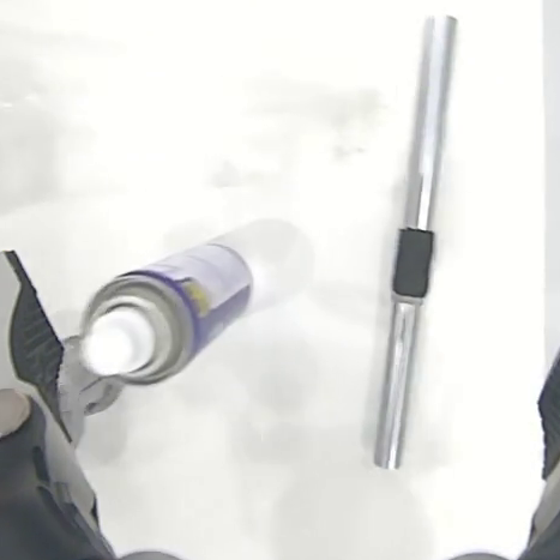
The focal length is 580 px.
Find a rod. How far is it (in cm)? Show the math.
Position in the image: (420, 240)
Opposite edges: (386, 468), (445, 15)
Apparent size = sqrt((445 - 386)**2 + (468 - 15)**2) = 457 px
True size ~ 22.6 cm
Distance = focal length * true size / apparent size = 580 * 22.6 / 457 = 28.7 cm
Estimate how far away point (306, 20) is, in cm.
29.5
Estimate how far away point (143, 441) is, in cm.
32.5
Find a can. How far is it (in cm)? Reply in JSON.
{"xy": [179, 303], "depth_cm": 21.9}
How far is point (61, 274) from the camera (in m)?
0.324
